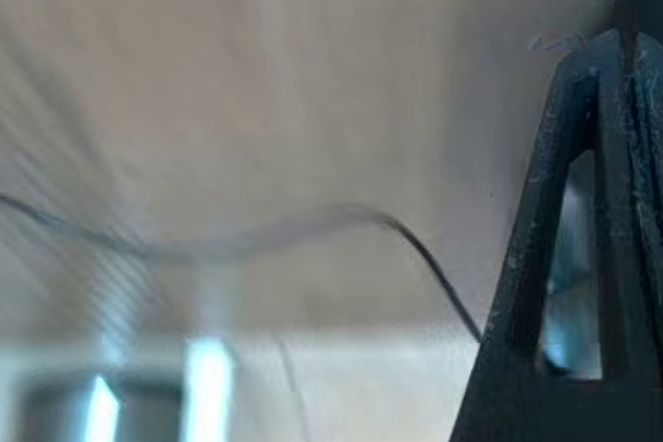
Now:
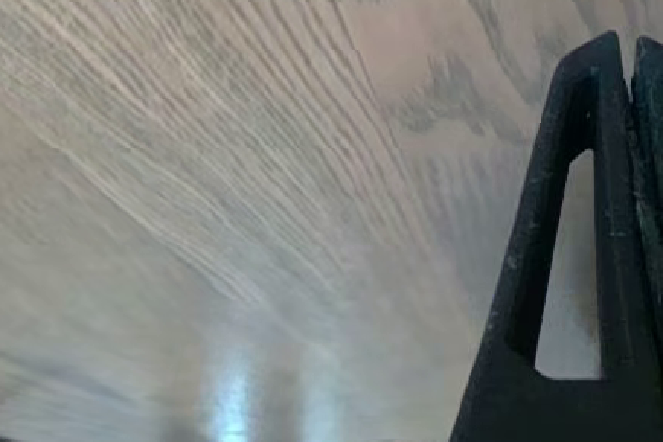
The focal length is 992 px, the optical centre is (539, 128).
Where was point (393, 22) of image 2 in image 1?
out of view
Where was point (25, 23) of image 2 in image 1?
out of view
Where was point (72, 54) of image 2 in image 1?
out of view
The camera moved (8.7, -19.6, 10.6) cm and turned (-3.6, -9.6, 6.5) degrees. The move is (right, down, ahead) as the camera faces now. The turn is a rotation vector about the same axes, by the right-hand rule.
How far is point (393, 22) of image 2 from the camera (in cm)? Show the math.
Same point in image 1: out of view, so can't triangulate
Depth ≈ 33.9 cm
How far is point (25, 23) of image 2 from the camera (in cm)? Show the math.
Same point in image 1: out of view, so can't triangulate
Depth ≈ 31.1 cm
